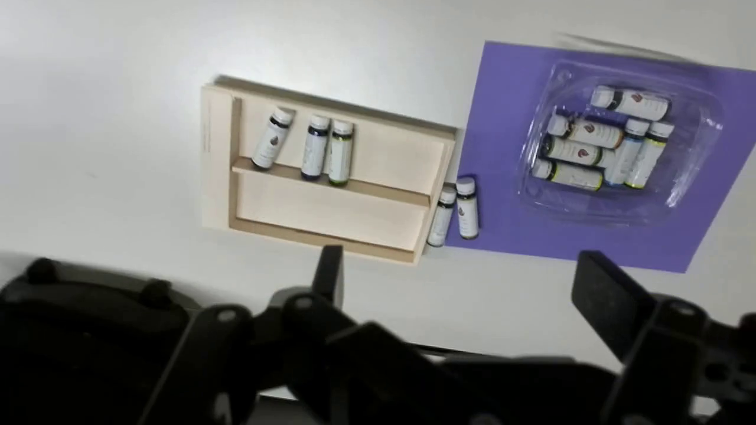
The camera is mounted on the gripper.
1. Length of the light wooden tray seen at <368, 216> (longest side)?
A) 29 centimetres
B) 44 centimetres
A)
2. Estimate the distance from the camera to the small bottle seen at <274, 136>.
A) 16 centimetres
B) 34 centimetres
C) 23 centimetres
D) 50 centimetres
D)
